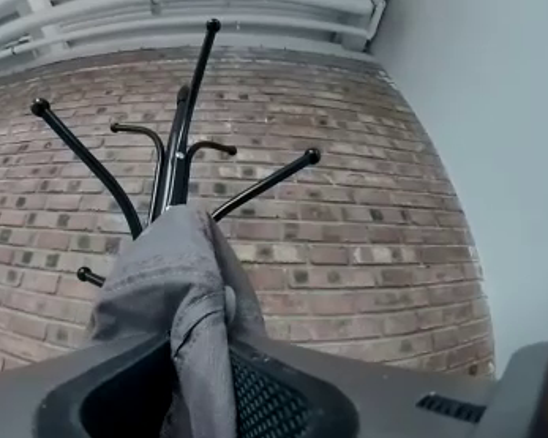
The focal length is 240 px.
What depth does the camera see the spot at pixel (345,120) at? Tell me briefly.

I'd say 89.5 centimeters.

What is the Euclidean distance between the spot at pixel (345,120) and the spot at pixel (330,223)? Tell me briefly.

I get 45.5 centimeters.

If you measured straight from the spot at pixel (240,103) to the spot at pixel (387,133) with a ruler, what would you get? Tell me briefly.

I'd say 57.0 centimeters.

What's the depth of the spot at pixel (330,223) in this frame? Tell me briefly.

That's 66.2 centimeters.

